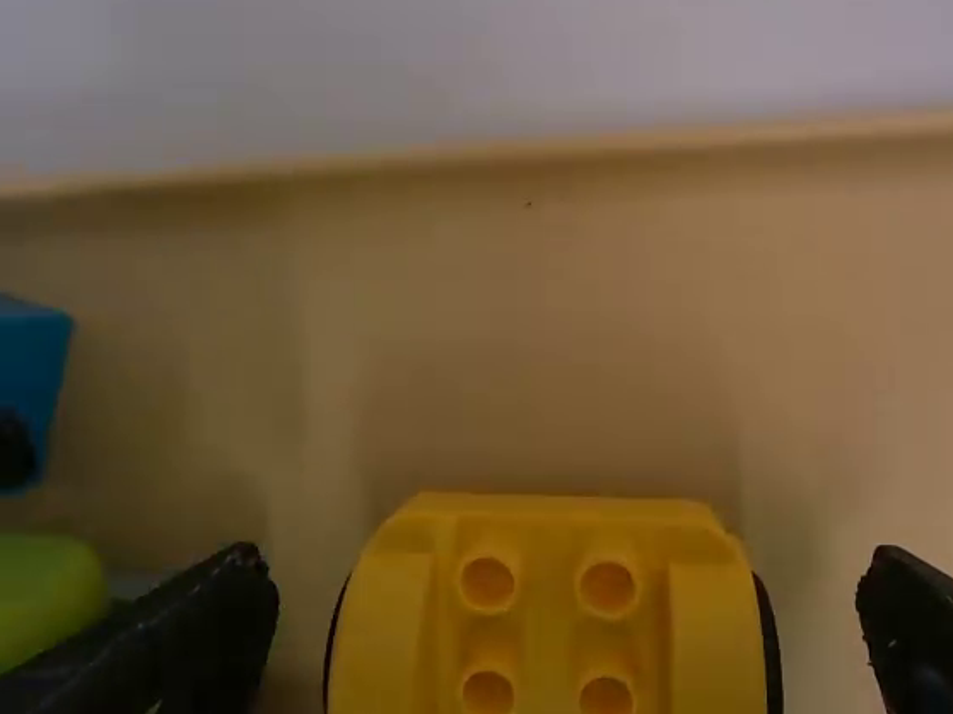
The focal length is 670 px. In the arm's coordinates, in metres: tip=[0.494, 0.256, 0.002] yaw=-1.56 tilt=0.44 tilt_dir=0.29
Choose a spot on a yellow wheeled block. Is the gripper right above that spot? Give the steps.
Yellow wheeled block: at (549, 632)
Spot straight below the gripper: (562, 583)
Offset right in the image: about -0.001 m
Offset up in the image: about -0.005 m
Image right, in the arm's axes = (cos(yaw), sin(yaw)) = (cos(-1.56), sin(-1.56)) = (0.011, -1.000)
Image up, in the arm's axes = (-sin(yaw), cos(yaw)) = (1.000, 0.011)
Move = offset right * image right + offset up * image up = -0.001 * (0.011, -1.000) + (-0.005) * (1.000, 0.011) = (-0.005, 0.001) m
Goal = tip + move = (0.494, 0.256) + (-0.005, 0.001) = (0.489, 0.257) m
Length of the move = sqrt((-0.005)^2 + 0.001^2) = 0.005 m
Lined up (within 0.02 m)? 0.005 < 0.02, so yes
